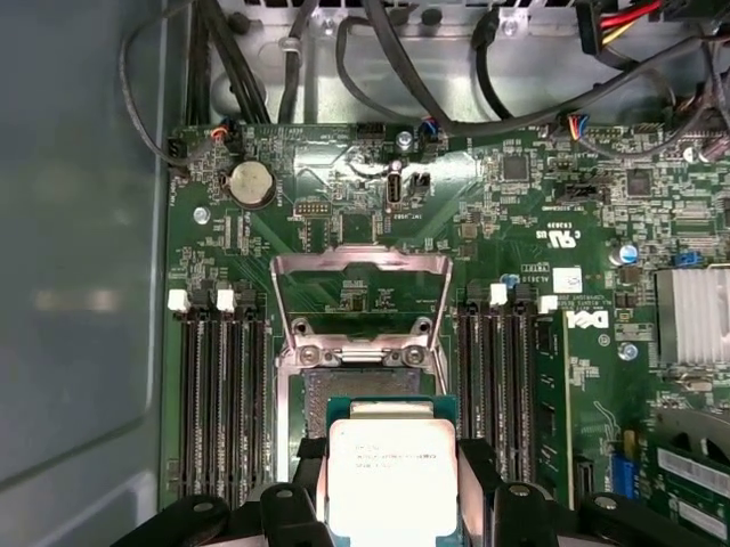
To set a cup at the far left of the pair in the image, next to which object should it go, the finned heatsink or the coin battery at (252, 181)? the coin battery
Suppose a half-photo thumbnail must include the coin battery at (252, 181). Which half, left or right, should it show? left
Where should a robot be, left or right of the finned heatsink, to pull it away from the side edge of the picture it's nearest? left
